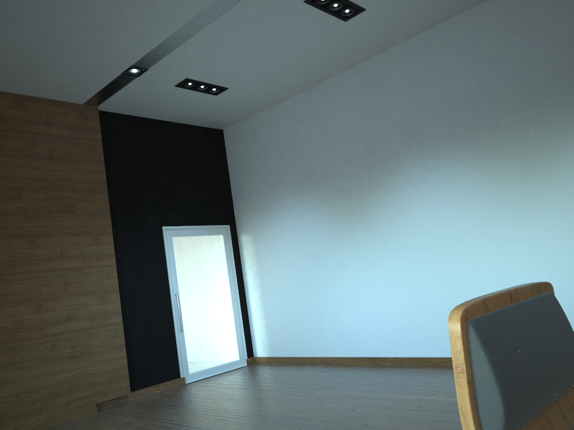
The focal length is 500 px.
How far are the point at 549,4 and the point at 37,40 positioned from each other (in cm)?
479

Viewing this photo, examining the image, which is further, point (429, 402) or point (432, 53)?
point (432, 53)

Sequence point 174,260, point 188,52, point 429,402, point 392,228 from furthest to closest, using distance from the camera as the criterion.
point 174,260 → point 392,228 → point 188,52 → point 429,402

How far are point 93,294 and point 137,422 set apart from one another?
1.70 m

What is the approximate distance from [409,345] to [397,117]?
105 inches

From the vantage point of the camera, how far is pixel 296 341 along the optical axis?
7030mm

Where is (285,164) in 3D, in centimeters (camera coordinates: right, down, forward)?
(-2, -105, 705)

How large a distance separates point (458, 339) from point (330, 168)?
5.90m

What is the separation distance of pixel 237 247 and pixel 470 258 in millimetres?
3695

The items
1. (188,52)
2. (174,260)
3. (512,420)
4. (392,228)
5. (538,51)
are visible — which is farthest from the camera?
(174,260)

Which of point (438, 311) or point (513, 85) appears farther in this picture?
point (438, 311)

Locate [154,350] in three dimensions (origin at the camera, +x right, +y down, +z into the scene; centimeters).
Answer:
(-172, 146, 645)

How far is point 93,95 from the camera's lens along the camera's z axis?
235 inches

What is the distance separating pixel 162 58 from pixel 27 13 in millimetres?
1419

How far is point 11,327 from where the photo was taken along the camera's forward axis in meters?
5.20

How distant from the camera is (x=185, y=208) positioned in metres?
7.18

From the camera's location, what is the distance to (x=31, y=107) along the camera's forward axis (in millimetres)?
5722

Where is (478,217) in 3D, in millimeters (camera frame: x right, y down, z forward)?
(2003, -214, 5197)

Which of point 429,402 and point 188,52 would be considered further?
point 188,52

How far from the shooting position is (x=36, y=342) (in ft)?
17.5

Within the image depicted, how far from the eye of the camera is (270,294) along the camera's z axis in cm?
735

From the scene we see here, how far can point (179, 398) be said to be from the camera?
5.83 metres

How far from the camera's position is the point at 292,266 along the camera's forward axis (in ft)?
23.0
